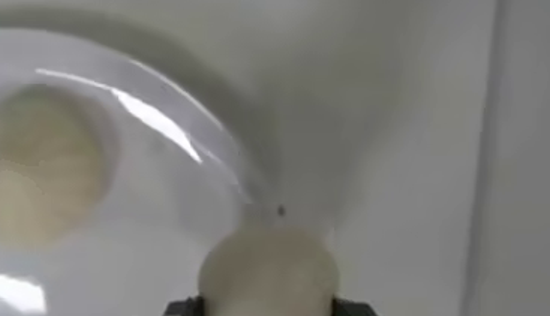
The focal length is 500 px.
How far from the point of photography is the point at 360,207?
0.349 meters

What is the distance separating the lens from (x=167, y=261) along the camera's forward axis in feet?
0.996

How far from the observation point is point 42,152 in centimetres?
27.2

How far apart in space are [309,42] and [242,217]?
13.0 cm

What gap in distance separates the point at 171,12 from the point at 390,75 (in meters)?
0.158

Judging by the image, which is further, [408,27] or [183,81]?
[408,27]

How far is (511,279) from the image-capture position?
1.116 feet

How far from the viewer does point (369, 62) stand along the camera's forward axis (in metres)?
0.361

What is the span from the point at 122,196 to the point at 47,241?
0.167 ft

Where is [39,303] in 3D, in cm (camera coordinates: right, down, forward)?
(-14.1, 8.7, 28.3)

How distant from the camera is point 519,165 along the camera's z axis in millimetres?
358

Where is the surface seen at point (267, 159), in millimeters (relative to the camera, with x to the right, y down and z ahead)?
(-6, 1, 334)

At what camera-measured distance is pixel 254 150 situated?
33.2cm

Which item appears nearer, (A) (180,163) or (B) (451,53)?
(A) (180,163)

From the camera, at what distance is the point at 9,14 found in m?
0.297

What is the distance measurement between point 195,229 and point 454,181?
0.194 m

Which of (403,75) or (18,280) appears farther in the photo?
(403,75)

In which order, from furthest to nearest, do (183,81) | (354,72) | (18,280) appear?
(354,72) → (183,81) → (18,280)

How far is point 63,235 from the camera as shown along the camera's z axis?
288mm

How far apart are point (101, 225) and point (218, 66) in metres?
0.127

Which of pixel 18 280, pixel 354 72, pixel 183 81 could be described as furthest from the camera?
pixel 354 72

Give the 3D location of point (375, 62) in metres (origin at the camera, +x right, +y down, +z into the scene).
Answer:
(0.070, -0.067, 0.363)

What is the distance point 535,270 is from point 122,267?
0.855 ft
